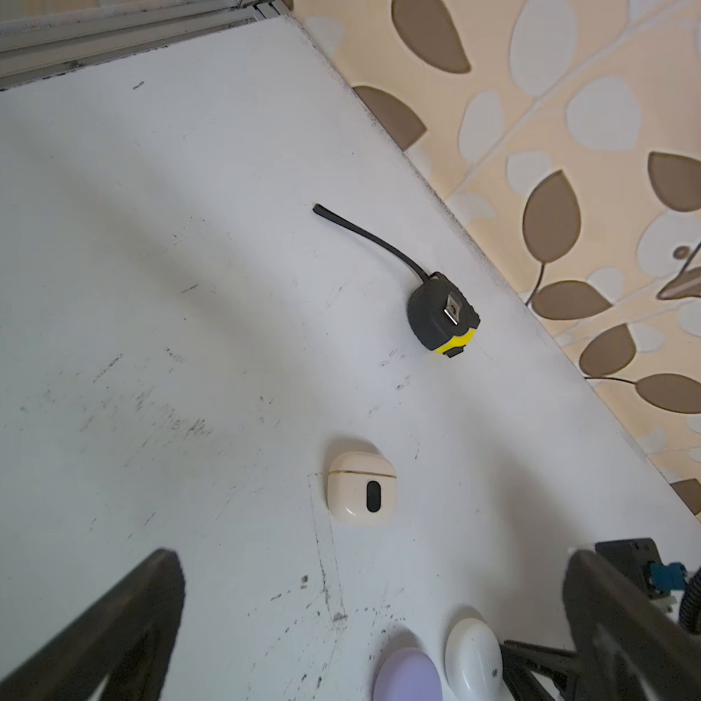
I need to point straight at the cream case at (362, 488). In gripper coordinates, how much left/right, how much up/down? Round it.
left by 1 centimeter and down by 11 centimeters
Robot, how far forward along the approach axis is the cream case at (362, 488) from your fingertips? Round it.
approximately 13 centimeters
